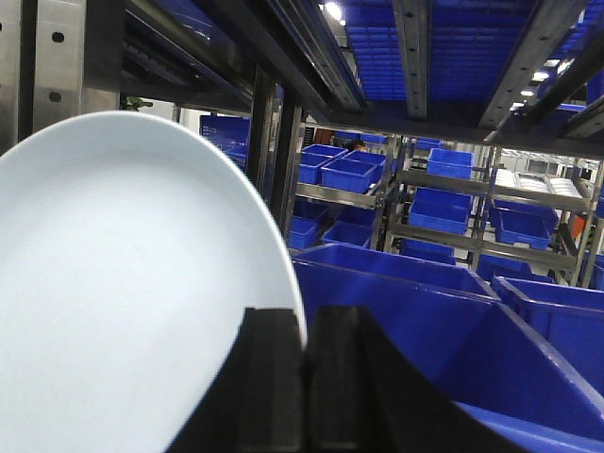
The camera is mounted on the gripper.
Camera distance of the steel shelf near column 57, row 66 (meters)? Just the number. 0.379
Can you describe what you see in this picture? A large white round object fills the left side, with a blurry dark shape at the bottom center and blue bins on metal racks behind.
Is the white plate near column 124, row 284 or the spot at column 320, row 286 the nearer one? white plate near column 124, row 284
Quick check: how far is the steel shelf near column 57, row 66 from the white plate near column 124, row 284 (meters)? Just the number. 0.277
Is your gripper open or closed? It looks closed
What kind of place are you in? A storage area with racks
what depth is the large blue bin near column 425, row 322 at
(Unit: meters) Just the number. 0.686
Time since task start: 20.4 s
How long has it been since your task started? 20.4 seconds
